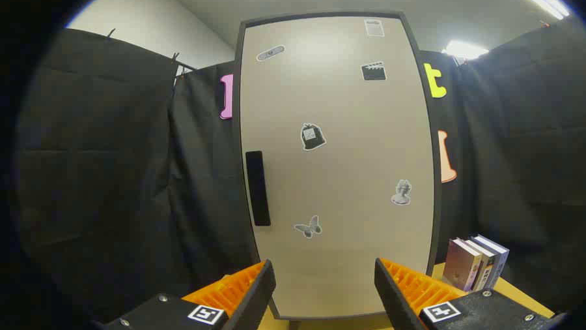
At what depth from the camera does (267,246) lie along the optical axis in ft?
1.199

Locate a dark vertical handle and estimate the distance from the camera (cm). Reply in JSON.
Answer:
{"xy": [258, 188], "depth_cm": 35.1}

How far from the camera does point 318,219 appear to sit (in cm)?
35.2

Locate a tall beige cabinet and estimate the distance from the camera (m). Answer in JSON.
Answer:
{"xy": [336, 169], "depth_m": 0.344}

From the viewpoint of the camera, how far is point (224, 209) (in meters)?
1.080

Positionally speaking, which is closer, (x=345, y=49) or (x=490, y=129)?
(x=345, y=49)

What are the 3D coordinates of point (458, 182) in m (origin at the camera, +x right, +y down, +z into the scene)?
(0.886, 0.101, 0.898)

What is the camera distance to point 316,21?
1.108 ft

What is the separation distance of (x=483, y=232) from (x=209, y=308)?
1.226m

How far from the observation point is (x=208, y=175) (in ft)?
3.616

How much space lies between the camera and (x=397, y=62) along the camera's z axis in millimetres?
317

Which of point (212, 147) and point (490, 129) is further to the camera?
point (212, 147)

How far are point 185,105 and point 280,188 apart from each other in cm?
112.9

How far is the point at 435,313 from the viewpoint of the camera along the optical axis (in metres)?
0.050

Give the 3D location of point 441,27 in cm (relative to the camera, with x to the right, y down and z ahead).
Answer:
(147.5, -175.1, 139.5)

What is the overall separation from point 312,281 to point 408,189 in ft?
0.899

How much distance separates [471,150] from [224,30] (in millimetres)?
2764

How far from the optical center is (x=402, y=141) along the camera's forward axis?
12.74 inches
